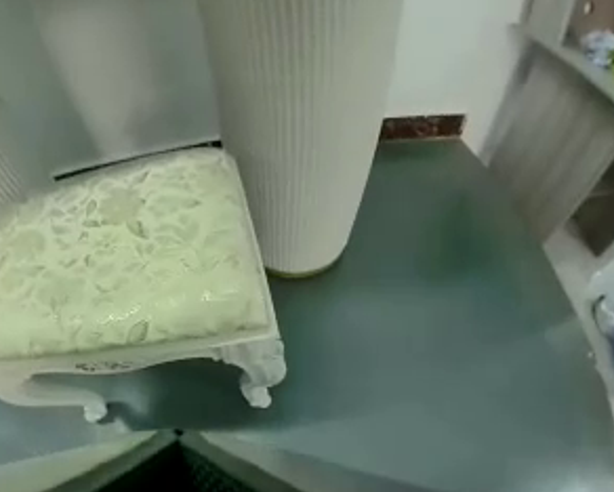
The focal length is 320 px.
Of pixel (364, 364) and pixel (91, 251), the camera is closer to pixel (91, 251).
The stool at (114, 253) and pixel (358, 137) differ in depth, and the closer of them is the stool at (114, 253).
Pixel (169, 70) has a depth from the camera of 26.5 inches.
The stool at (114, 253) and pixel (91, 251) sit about 1.0 inches from each other.
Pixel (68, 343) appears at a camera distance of 7.8 inches.
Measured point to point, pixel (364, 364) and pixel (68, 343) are 21.2 inches apart.
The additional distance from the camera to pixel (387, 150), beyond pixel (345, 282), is 11.2 inches.
